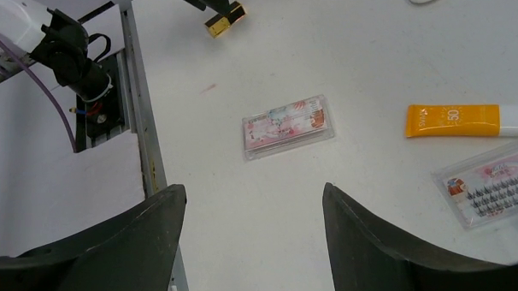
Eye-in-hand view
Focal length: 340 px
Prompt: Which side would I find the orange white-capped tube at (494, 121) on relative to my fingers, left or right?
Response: right

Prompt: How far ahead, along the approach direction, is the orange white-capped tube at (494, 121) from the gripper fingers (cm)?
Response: 16.3

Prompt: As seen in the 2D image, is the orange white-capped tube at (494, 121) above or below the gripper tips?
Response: above

